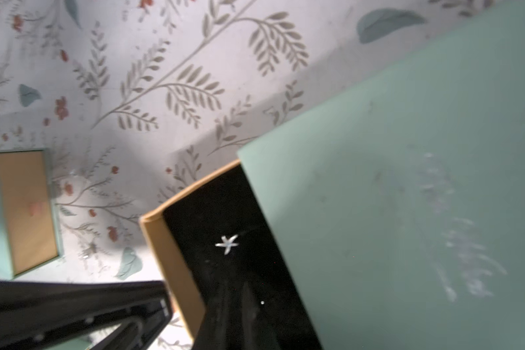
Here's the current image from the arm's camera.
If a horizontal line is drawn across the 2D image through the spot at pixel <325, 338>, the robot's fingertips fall above it.
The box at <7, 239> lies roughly 7 in from the fingertips.
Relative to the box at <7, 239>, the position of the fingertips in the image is lower.
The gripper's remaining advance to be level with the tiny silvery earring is 1 in.
